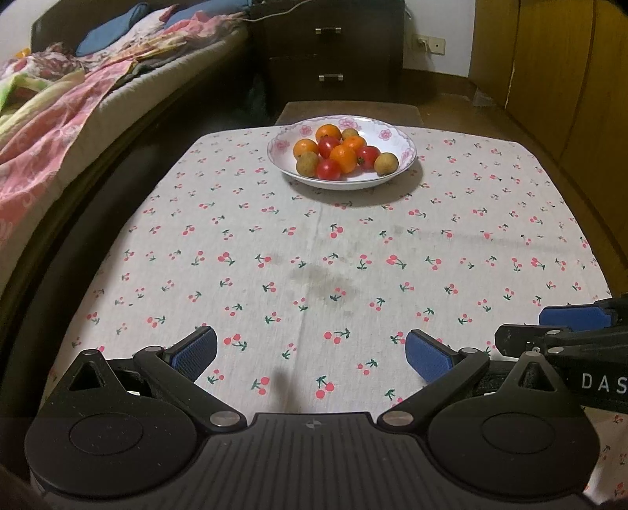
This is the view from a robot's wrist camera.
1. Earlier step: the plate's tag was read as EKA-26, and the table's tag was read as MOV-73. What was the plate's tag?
The plate's tag was EKA-26.
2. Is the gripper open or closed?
The gripper is open, with a wide gap between its two fingers.
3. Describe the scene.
A white plate with pink flowers holds small red, orange and greenish round fruits on a table covered with a cherry-print cloth. A black gripper with blue pads is in the foreground, and another one is partly visible at the right. A bed with colourful bedding is on the left, with a dark drawer unit behind the table and wooden panels on the right.
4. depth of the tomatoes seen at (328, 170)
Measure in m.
0.313
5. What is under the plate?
A cherry-patterned cloth
